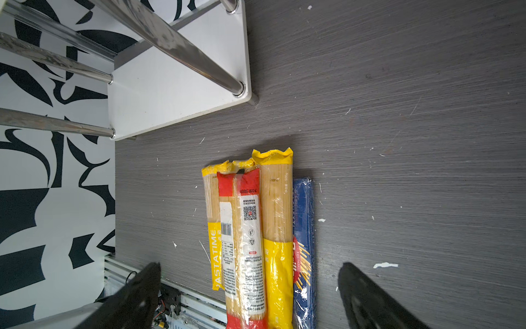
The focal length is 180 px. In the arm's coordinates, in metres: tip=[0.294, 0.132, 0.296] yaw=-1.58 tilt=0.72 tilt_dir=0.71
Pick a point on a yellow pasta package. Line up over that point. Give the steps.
Yellow pasta package: at (272, 161)
Spot straight below the gripper: (332, 203)
Offset right in the image: about -0.096 m
Offset up in the image: about 0.071 m
Image right, in the arm's axes = (cos(yaw), sin(yaw)) = (cos(-1.58), sin(-1.58)) = (-0.009, -1.000)
Image up, in the arm's axes = (-sin(yaw), cos(yaw)) = (1.000, -0.009)
Move = offset right * image right + offset up * image up = -0.096 * (-0.009, -1.000) + 0.071 * (1.000, -0.009) = (0.072, 0.095) m
Target = tip + move = (0.294, 0.132) + (0.072, 0.095) = (0.366, 0.227) m
Length of the move = sqrt(0.072^2 + 0.095^2) = 0.119 m
Lined up before moving (within 0.02 m)? 0.119 >= 0.02, so no
